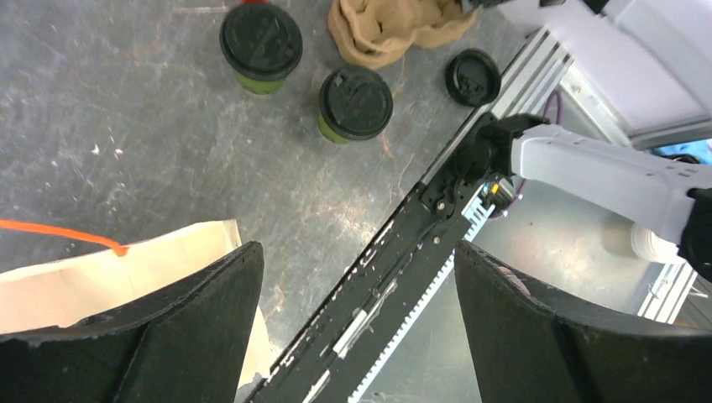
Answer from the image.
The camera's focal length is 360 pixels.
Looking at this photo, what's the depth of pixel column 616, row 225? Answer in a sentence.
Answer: I'd estimate 68.7 centimetres.
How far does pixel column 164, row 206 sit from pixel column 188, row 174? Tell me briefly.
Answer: About 5.2 centimetres, straight-line.
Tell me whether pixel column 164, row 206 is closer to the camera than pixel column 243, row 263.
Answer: No
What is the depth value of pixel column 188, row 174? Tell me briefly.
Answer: About 47.7 centimetres.
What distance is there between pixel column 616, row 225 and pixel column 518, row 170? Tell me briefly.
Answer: Looks like 38.4 centimetres.
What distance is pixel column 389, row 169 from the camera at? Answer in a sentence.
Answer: It's about 56.0 centimetres away.
